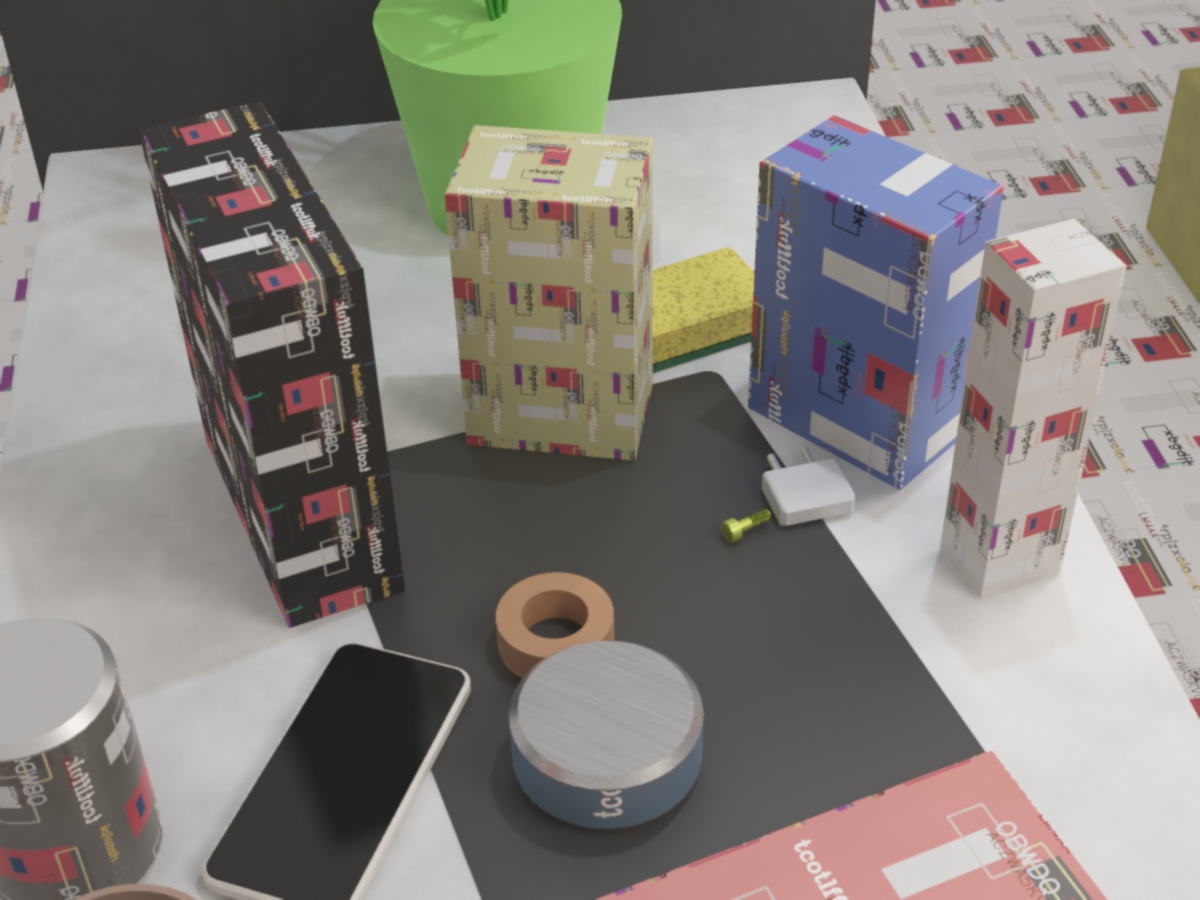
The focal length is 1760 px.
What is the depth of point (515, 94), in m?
1.006
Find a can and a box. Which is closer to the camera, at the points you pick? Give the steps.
Can: pixel (606, 734), depth ≈ 75.6 cm
Box: pixel (553, 289), depth ≈ 87.8 cm
Compare the depths: 75.6 < 87.8
Closer to the camera: can
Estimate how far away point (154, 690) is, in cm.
82.7
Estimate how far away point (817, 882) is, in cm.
72.6
